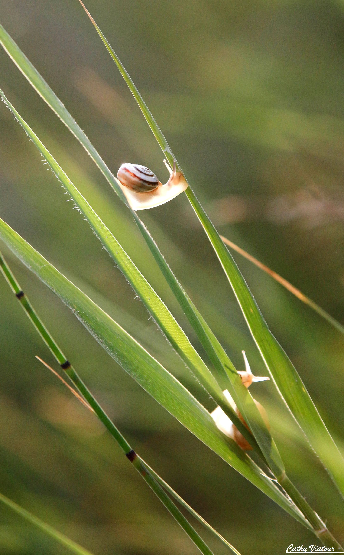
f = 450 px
<question>gripper aperture needed for the white snail near (x=227, y=422)? Give it in millimeters.</question>
<answer>11 millimetres or so.</answer>
<question>How far off is the white snail near (x=227, y=422) from whoever took this picture? Give it in millimeters.</question>
<answer>Somewhere near 96 millimetres.</answer>
